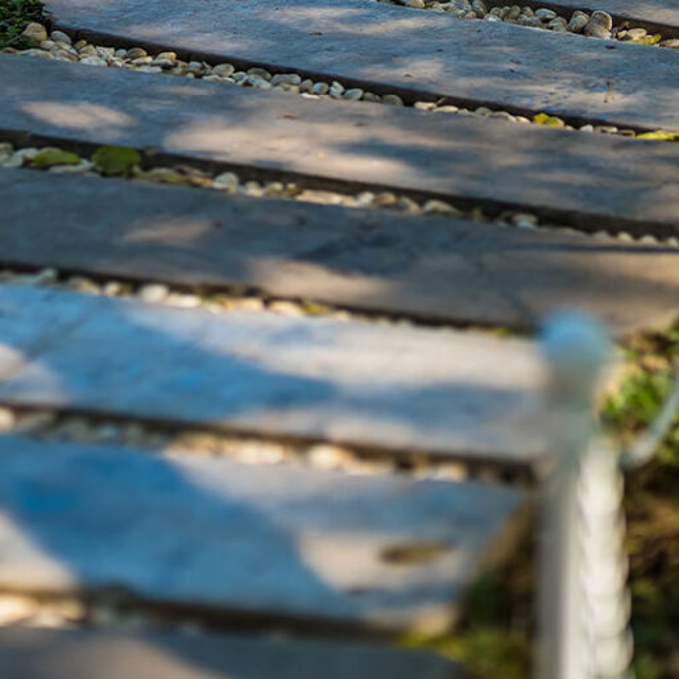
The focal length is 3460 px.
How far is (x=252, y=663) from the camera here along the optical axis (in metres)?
4.90

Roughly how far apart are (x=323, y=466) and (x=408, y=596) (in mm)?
915

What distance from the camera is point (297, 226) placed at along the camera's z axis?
7.91 metres

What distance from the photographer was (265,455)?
6.14 m

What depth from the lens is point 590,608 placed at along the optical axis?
12.2 feet

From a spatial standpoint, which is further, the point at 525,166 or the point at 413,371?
the point at 525,166

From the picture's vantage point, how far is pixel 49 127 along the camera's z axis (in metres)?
8.95

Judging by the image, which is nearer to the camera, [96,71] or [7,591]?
[7,591]

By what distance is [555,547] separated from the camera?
11.8 ft

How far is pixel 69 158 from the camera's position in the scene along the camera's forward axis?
8.65 metres

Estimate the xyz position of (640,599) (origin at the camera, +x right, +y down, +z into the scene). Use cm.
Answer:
(46, 40, 526)

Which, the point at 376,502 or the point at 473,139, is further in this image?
the point at 473,139

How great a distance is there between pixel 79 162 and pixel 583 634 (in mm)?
5131

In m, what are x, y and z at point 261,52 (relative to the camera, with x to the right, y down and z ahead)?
(-0.23, -0.84, 10.12)

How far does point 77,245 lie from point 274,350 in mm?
1048

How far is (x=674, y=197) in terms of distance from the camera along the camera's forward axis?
8.23 metres

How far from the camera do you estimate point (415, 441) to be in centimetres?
607

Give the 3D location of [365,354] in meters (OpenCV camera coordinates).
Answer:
(0.05, 0.03, 6.73)

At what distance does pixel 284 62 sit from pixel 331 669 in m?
5.26

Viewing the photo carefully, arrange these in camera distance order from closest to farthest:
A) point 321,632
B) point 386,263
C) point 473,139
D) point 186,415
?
point 321,632, point 186,415, point 386,263, point 473,139

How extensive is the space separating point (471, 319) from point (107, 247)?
1.04 metres

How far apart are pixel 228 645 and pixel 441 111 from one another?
4.63 metres

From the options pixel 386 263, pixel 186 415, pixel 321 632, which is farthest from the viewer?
pixel 386 263
